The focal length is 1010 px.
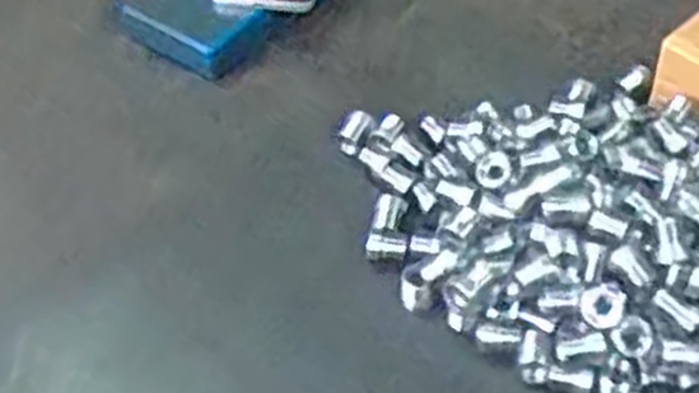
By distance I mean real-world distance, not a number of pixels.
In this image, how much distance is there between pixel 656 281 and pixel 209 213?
0.917 feet

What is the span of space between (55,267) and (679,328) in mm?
367

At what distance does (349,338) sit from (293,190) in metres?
0.12

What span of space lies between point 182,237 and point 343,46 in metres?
0.19

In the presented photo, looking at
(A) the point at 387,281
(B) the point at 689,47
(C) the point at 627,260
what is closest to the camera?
(C) the point at 627,260

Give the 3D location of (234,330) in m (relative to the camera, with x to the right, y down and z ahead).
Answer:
(-0.066, 0.077, 0.592)

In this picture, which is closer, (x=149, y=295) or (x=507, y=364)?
(x=507, y=364)

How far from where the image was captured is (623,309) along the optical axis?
52.1cm

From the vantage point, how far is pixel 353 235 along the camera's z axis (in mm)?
616

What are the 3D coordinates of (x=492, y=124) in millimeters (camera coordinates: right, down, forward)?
(88, -45, 624)

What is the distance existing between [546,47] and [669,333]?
295mm

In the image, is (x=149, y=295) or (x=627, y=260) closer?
(x=627, y=260)

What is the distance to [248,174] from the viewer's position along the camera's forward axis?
2.168 ft

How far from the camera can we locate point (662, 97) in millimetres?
666

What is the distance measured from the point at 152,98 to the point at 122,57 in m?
0.06

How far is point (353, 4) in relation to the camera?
757mm

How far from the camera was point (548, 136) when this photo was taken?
0.61 m

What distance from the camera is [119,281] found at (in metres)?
0.62

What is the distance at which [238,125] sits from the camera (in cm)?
68.9

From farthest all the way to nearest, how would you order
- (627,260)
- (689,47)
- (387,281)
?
(689,47) → (387,281) → (627,260)

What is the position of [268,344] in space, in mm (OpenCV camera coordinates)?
(-46, 84, 584)

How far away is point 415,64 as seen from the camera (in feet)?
2.40
